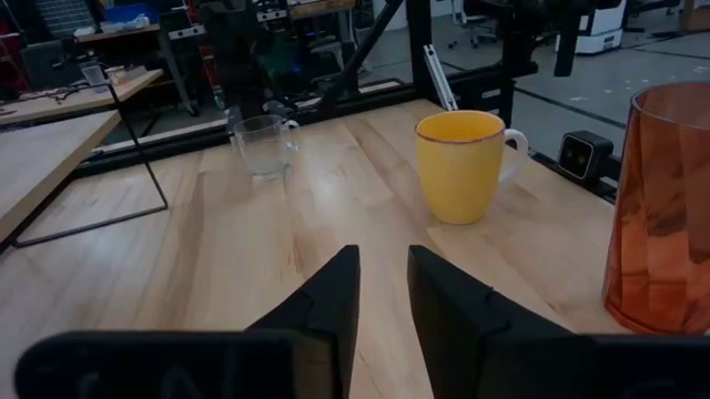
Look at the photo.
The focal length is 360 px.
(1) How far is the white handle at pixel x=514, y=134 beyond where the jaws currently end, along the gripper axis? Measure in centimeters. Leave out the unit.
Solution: 29.2
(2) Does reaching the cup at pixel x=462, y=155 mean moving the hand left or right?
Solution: right
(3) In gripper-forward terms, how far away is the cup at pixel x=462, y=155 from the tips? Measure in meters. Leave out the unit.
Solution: 0.236
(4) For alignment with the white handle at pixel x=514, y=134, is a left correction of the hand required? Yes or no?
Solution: No.
